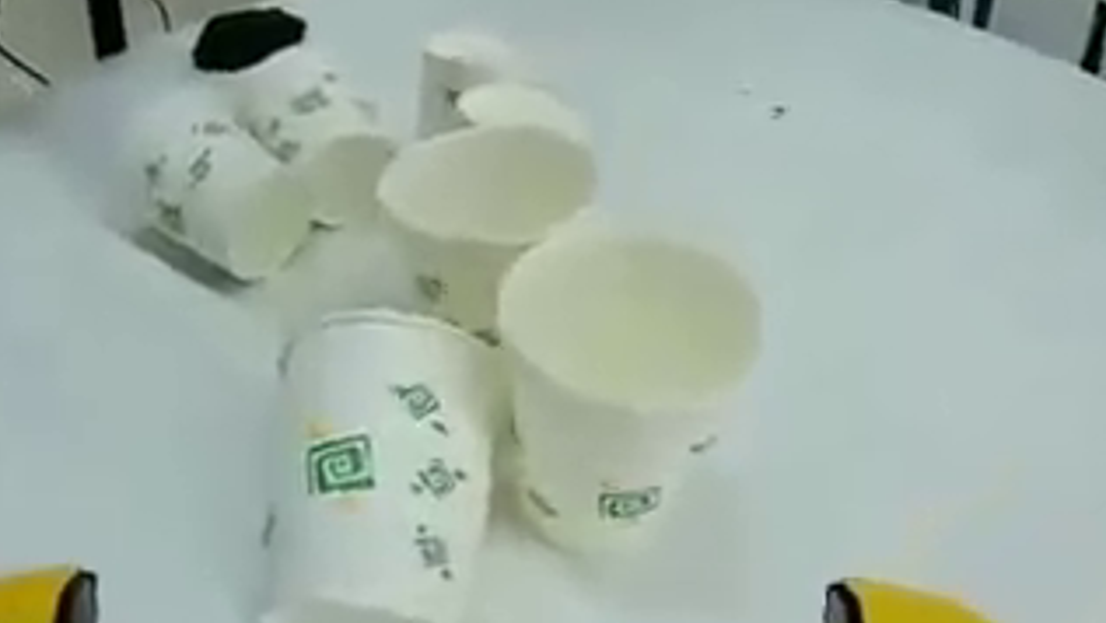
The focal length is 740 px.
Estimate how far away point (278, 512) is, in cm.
17.6
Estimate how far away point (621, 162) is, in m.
0.439
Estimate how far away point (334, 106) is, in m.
0.356
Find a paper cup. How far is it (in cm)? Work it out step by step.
Position in the image: (386, 390)
Edges: (276, 478), (489, 499)
Apparent span = √((489 - 276)² + (499 - 478)²) = 214 px
Physical span ≈ 5.6 cm
Distance = focal length × physical span / apparent span = 740 × 5.6 / 214 = 19.4 cm
